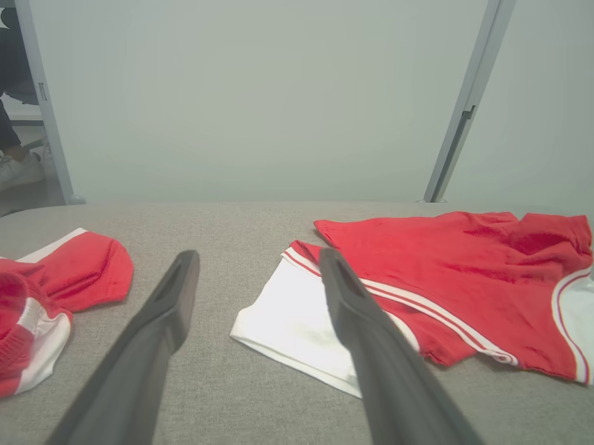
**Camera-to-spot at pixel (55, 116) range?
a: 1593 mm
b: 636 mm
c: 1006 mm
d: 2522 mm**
b: 636 mm

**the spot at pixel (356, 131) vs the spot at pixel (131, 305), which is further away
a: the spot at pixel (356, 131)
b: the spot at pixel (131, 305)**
a: the spot at pixel (356, 131)

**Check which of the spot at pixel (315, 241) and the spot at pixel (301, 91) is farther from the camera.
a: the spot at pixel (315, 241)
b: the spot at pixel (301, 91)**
b: the spot at pixel (301, 91)

